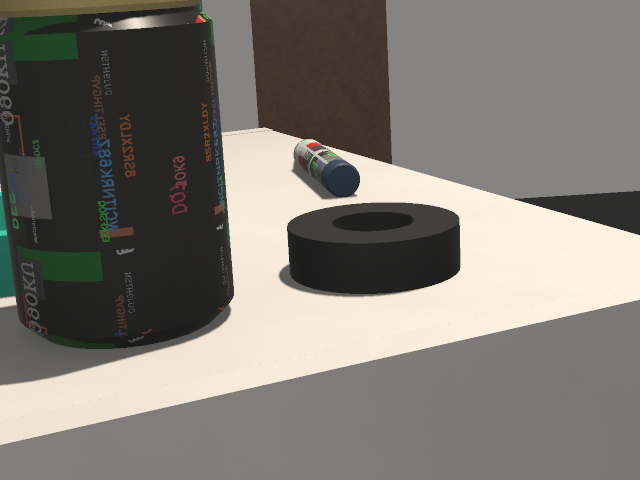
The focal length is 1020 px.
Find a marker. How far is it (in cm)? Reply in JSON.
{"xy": [327, 168], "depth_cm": 53.2}
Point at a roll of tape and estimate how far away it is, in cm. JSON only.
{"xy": [374, 252], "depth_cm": 36.6}
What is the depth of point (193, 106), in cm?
32.0
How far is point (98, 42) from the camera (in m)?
0.299
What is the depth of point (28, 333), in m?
0.348
